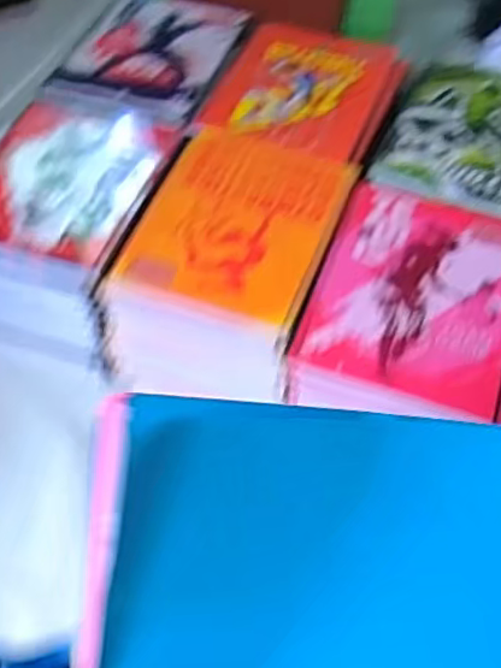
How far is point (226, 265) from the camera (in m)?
0.600
